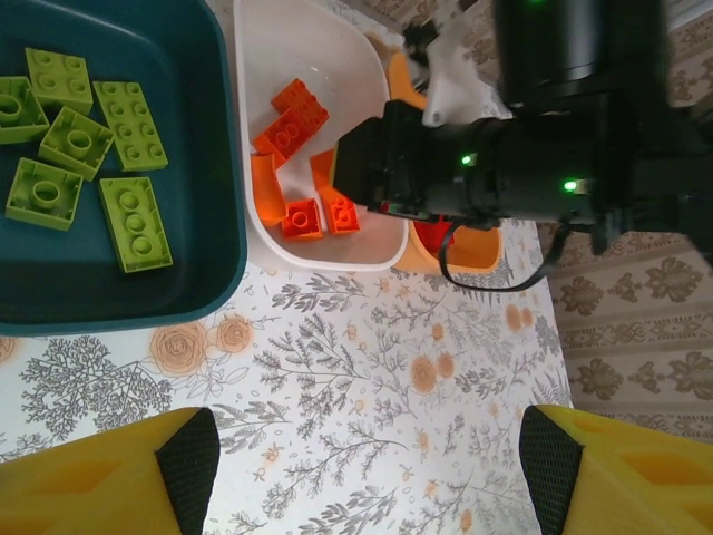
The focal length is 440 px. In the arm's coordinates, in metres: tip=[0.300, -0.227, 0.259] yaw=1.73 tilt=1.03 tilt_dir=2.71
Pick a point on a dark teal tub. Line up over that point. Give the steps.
Dark teal tub: at (62, 281)
Where the gripper would land: (100, 425)
Error right in the picture ≈ -0.036 m
Error up in the picture ≈ 0.084 m
Picture right, in the arm's axes = (cos(yaw), sin(yaw)) = (cos(1.73), sin(1.73)) = (-0.159, 0.987)
Picture up, in the arm's axes = (-sin(yaw), cos(yaw)) = (-0.987, -0.159)
Move = error right × picture right + error up × picture up = -0.036 × (-0.159, 0.987) + 0.084 × (-0.987, -0.159) = (-0.077, -0.049) m
New position = tip + move = (0.300, -0.227) + (-0.077, -0.049) = (0.223, -0.276) m
Distance to move = √((-0.077)² + (-0.049)²) = 0.091 m
Lined up already (within 0.02 m)? 0.091 ≥ 0.02, so no
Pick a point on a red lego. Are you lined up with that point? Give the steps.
Red lego: at (301, 225)
Where the gripper would land: (100, 425)
Error right in the picture ≈ 0.121 m
Error up in the picture ≈ 0.160 m
Picture right, in the arm's axes = (cos(yaw), sin(yaw)) = (cos(1.73), sin(1.73)) = (-0.159, 0.987)
Picture up, in the arm's axes = (-sin(yaw), cos(yaw)) = (-0.987, -0.159)
Move = error right × picture right + error up × picture up = 0.121 × (-0.159, 0.987) + 0.160 × (-0.987, -0.159) = (-0.177, 0.094) m
New position = tip + move = (0.300, -0.227) + (-0.177, 0.094) = (0.123, -0.133) m
Distance to move = √((-0.177)² + 0.094²) = 0.200 m
Lined up (within 0.02 m)? 0.200 ≥ 0.02, so no
